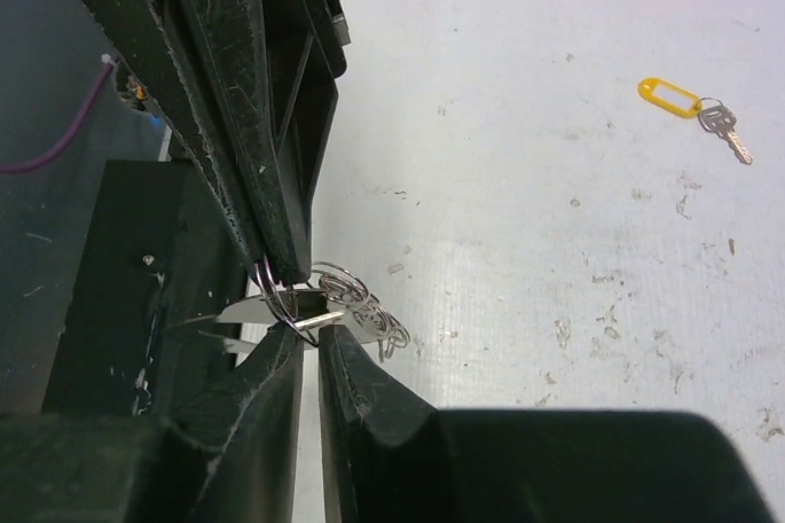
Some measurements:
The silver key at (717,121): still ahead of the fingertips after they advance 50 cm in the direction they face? no
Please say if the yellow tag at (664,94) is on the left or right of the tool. right
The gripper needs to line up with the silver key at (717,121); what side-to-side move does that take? right by 31.6 cm
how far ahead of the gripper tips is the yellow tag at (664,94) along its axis 28.3 cm
